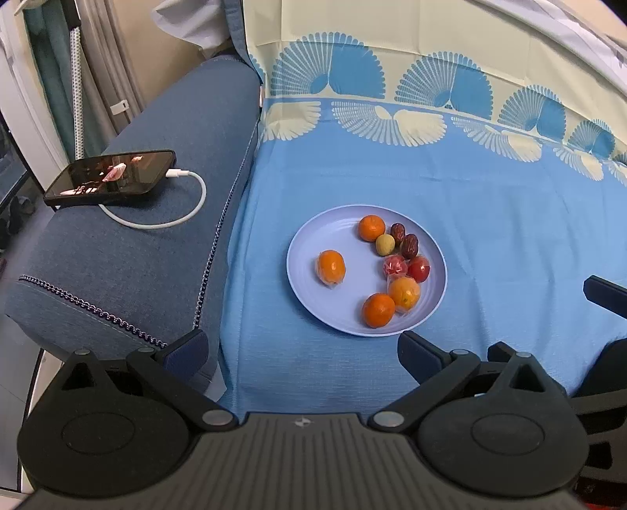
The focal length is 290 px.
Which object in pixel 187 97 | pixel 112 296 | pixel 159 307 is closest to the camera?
pixel 112 296

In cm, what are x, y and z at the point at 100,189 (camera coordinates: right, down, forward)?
(-20.3, -7.1, 23.0)

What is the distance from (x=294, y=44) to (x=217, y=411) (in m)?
0.685

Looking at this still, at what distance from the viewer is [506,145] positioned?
547mm

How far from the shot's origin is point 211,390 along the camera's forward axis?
0.866 feet

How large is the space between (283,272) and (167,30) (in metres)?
0.628

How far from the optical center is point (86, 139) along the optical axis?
1.897 feet

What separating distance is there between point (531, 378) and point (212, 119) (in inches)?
18.06

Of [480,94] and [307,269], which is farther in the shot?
[480,94]

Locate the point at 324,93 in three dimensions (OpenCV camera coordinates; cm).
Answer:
(4.5, -38.9, 59.6)

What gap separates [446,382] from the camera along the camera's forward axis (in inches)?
2.90

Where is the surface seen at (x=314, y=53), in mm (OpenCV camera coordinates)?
(19, -465, 529)

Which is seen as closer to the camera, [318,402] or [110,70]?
[318,402]

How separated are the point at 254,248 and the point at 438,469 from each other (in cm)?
36.7

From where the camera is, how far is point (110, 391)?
6.1 cm

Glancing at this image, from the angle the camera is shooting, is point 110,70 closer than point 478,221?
No

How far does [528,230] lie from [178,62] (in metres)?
1.044

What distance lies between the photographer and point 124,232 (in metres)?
0.226

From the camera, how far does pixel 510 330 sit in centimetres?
29.7

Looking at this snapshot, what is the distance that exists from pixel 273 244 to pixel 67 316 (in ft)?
0.910

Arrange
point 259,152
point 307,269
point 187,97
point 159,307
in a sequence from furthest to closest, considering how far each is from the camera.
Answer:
1. point 259,152
2. point 187,97
3. point 307,269
4. point 159,307

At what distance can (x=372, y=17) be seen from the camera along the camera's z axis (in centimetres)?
46.6

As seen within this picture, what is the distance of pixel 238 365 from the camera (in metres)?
0.288
